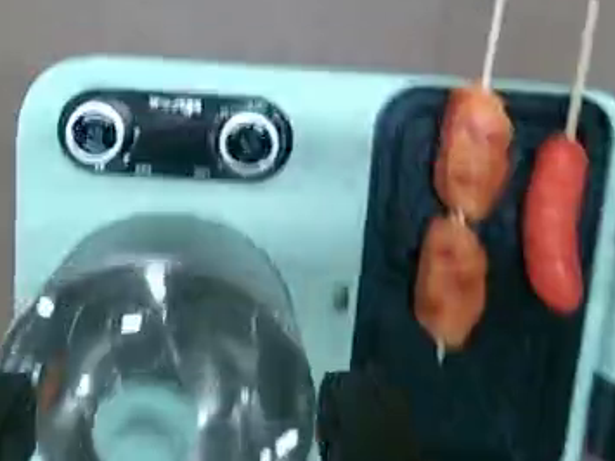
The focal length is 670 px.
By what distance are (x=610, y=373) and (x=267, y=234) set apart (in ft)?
0.72

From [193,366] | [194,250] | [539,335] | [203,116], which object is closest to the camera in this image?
[193,366]

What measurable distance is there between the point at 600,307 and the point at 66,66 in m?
0.34

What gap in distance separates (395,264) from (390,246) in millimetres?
11

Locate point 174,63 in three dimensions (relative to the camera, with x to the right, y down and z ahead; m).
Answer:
(-0.076, -0.095, 0.369)

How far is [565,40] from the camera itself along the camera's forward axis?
1.453 ft

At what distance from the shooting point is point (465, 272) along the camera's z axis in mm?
392

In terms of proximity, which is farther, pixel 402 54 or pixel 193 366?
pixel 402 54

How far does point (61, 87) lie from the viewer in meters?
0.36

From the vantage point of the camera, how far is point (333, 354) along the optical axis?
0.42 meters

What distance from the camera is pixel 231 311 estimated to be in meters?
0.30

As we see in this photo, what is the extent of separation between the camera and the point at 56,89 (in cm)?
36.4

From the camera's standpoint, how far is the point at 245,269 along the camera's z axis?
13.25 inches

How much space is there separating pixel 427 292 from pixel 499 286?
1.98 inches

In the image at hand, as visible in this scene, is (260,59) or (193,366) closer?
(193,366)

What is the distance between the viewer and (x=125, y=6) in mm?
407

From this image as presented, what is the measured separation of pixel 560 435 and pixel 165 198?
287 mm

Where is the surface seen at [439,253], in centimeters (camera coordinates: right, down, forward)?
(7.3, 1.2, 39.3)

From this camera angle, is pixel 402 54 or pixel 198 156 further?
pixel 402 54

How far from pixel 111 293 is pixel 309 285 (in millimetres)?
143

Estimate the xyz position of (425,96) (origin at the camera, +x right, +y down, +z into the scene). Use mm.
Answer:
(66, -77, 387)

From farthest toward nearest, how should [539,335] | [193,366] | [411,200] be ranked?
1. [539,335]
2. [411,200]
3. [193,366]

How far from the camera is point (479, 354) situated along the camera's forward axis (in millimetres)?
431
